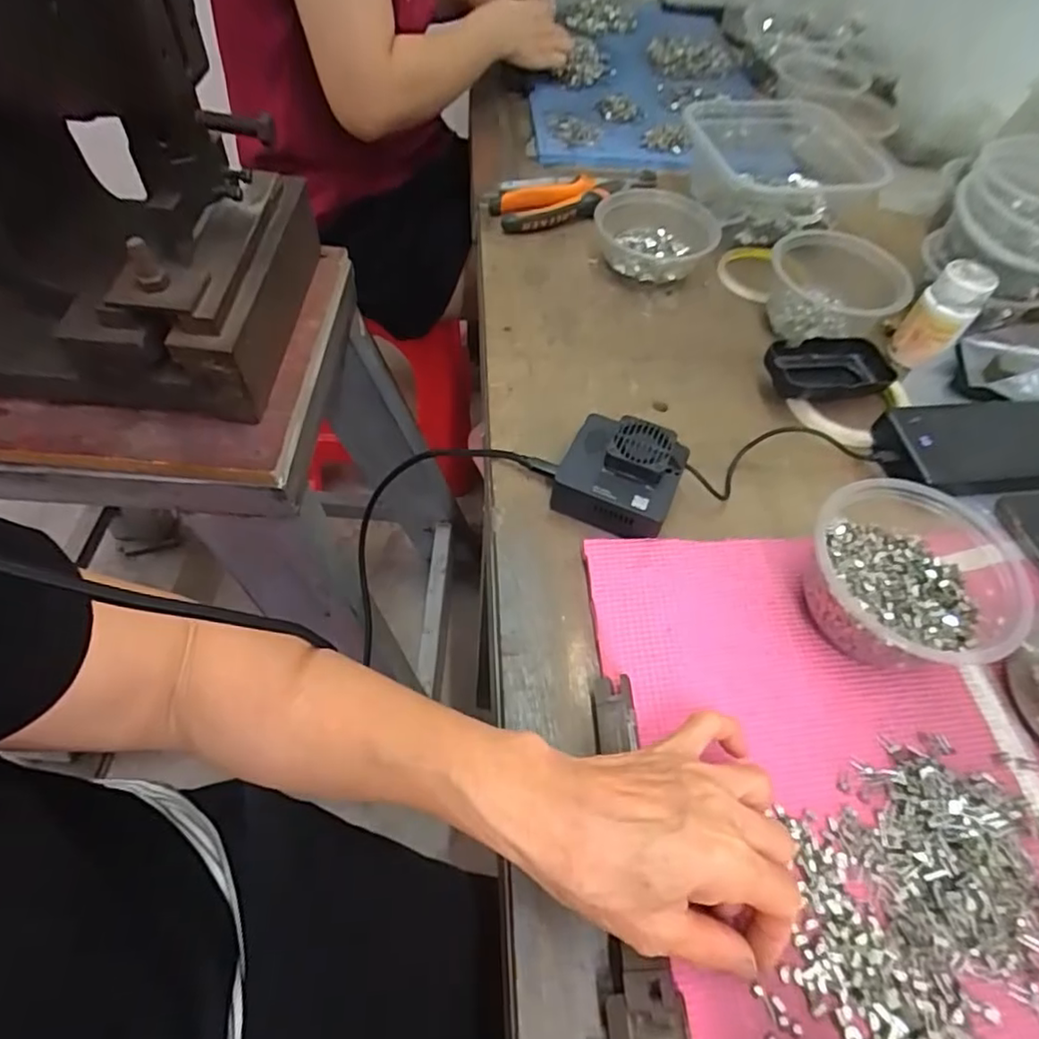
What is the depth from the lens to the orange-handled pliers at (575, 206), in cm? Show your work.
Opposite edges: (487, 203), (655, 187)
Actual span across the view ≈ 17.6 cm
Span in pixels = √((655 − 487)² + (203 − 187)²) = 169 px
Focal length ≈ 620 px
Depth = focal length × actual span ÷ span in pixels = 620 × 17.6 ÷ 169 = 64.6 cm
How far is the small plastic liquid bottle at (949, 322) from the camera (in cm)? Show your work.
Opposite edges: (984, 265), (898, 371)
Actual span across the view ≈ 11.6 cm
Span in pixels = √((984 − 898)² + (371 − 265)²) = 136 px
Depth = focal length × actual span ÷ span in pixels = 620 × 11.6 ÷ 136 = 52.9 cm
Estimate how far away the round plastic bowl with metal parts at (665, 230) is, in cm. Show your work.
Opposite edges: (596, 236), (721, 236)
Actual span across the view ≈ 12.1 cm
Span in pixels = 721 − 596 = 125 px
Depth = focal length × actual span ÷ span in pixels = 620 × 12.1 ÷ 125 = 60.0 cm
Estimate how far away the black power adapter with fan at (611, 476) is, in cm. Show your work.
Opposite edges: (564, 456), (673, 499)
Actual span across the view ≈ 8.1 cm
Span in pixels = √((673 − 564)² + (499 − 456)²) = 117 px
Depth = focal length × actual span ÷ span in pixels = 620 × 8.1 ÷ 117 = 42.9 cm
